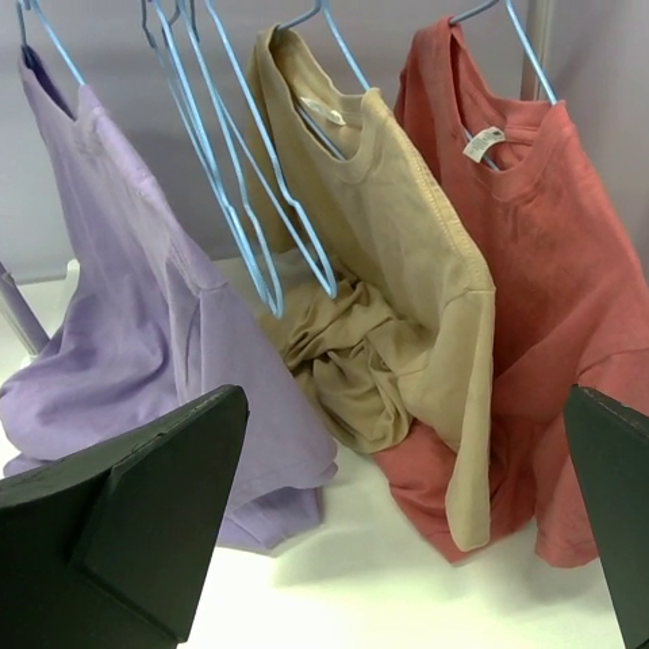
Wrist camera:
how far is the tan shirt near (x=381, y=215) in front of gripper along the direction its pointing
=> 239 millimeters
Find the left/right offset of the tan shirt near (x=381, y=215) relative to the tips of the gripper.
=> Left: 17 millimeters
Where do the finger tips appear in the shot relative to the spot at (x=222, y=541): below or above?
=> Above
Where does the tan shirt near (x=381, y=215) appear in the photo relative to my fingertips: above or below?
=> Above
